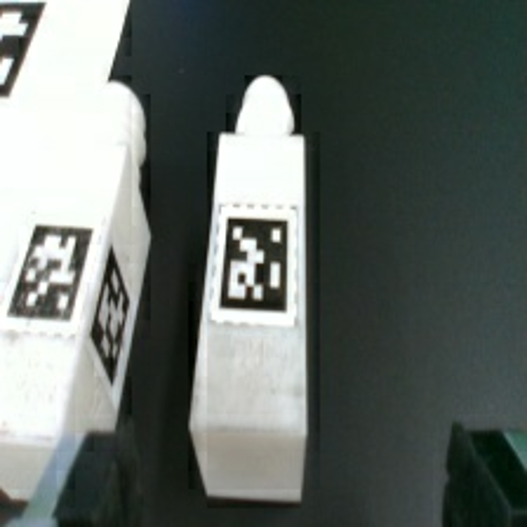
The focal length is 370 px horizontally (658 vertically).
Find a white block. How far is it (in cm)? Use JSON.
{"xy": [250, 398], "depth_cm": 9.8}
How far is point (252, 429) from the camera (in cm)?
9.5
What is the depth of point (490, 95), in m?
0.183
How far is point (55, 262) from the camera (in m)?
0.115
